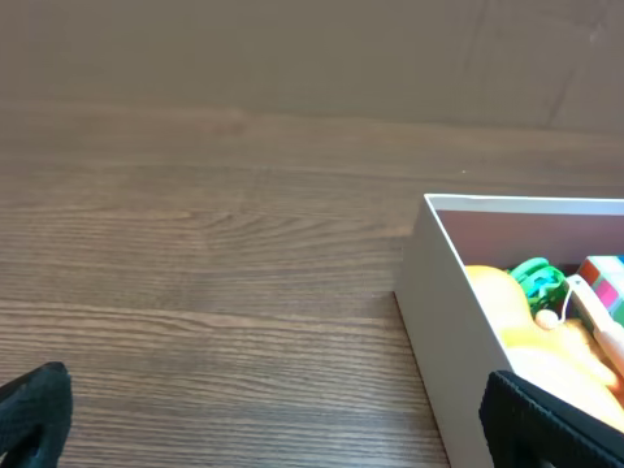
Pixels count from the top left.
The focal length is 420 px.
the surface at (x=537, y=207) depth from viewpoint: 30 cm
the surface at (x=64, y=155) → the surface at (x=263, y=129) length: 24 cm
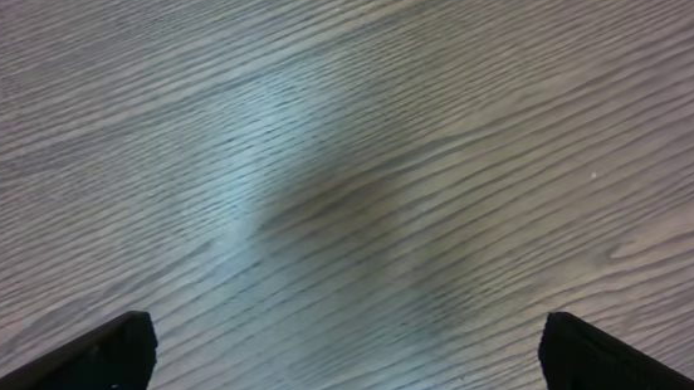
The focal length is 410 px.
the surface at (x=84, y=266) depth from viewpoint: 25 cm
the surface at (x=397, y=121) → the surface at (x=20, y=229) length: 24 cm
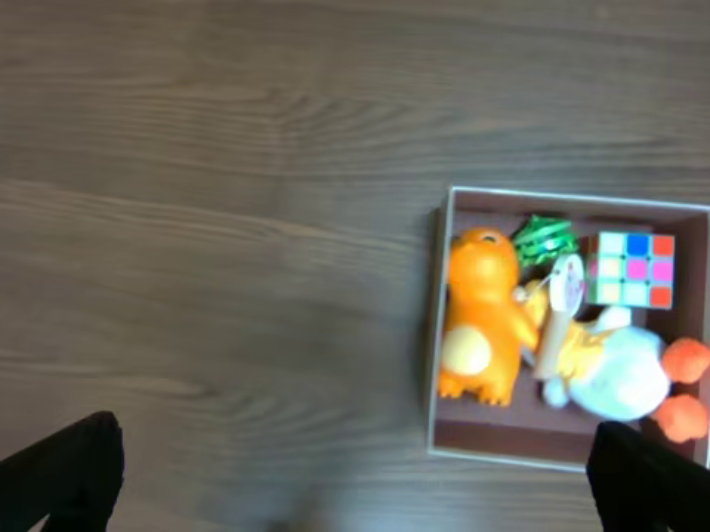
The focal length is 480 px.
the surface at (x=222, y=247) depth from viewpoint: 45 cm
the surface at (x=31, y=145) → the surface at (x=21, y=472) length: 51 cm
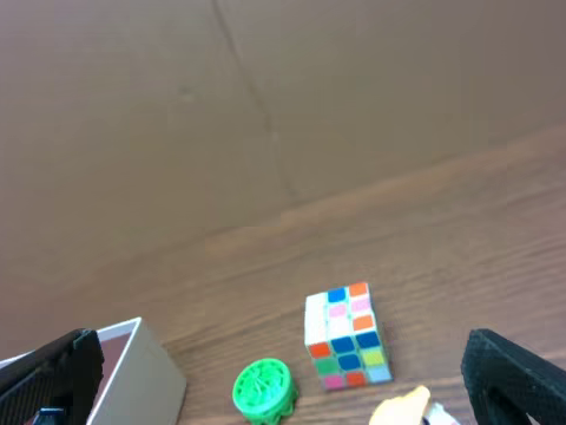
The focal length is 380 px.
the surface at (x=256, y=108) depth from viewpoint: 58 cm
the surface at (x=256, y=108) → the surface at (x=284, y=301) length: 30 cm
